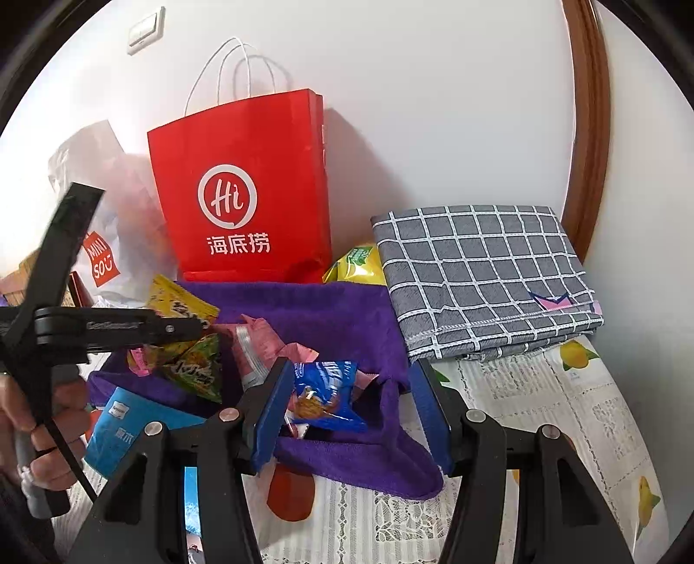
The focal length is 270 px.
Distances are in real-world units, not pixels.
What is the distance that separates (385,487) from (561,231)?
0.467 meters

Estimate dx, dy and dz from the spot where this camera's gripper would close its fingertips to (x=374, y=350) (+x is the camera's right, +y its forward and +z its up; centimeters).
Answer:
(2.1, 12.7, -1.7)

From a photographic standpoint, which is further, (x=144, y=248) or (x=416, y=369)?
(x=144, y=248)

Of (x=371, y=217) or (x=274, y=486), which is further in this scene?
(x=371, y=217)

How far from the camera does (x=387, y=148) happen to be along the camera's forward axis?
352 mm

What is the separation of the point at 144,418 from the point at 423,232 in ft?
1.249

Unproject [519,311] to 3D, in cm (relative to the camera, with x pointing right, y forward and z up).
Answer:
(20.2, 27.9, -1.9)

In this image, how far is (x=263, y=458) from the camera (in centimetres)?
6.9

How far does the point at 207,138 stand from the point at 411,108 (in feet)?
0.922

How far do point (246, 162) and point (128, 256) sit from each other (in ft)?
0.782

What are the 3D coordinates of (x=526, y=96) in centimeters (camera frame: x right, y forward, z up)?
(28.5, 27.5, 32.5)

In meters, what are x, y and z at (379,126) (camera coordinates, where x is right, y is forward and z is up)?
(0.040, 0.333, 0.245)

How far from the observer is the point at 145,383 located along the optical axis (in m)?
0.226

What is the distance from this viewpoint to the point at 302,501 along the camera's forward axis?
154 millimetres

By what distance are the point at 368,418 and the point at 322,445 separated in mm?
47

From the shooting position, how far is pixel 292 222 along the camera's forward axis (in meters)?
0.304

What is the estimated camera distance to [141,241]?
0.998 ft

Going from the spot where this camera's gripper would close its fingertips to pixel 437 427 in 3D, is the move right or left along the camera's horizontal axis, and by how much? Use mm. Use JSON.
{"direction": "right", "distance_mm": 27}

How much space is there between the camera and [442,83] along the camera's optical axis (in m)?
0.285

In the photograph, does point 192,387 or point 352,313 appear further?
point 352,313

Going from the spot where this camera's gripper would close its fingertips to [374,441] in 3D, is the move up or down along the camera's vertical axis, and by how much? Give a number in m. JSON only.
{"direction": "down", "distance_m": 0.065}

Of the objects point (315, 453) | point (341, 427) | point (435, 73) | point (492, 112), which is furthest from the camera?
point (492, 112)

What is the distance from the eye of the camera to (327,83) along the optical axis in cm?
29.2

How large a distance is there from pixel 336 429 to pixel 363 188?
336 mm

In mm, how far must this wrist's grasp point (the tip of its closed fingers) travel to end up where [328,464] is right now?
93

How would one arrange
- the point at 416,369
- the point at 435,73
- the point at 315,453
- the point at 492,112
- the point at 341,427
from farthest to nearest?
the point at 492,112
the point at 435,73
the point at 341,427
the point at 315,453
the point at 416,369

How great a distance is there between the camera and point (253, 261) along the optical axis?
33.4cm
